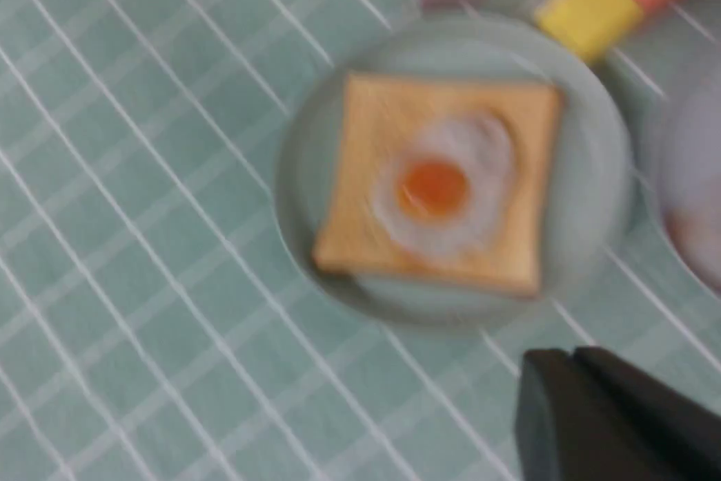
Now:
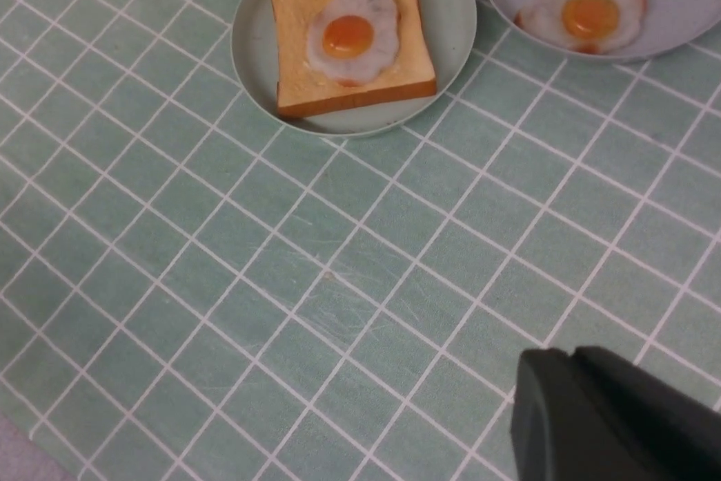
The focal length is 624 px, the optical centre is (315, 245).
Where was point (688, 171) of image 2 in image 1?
out of view
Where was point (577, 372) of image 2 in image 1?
on the gripper
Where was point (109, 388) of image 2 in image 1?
out of view
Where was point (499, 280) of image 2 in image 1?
out of view
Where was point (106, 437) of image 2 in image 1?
out of view
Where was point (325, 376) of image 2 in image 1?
out of view
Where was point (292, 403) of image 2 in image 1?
out of view
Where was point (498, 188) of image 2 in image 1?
hidden
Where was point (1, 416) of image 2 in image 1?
out of view
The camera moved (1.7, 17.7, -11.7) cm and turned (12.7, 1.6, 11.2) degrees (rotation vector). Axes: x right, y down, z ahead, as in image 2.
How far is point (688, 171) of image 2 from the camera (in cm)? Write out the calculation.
Same point in image 1: out of view, so can't triangulate
Estimated depth ≈ 41.6 cm
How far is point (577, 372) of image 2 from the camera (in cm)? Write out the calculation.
Same point in image 1: it moves with the camera, so can't triangulate
Estimated depth ≈ 9.9 cm
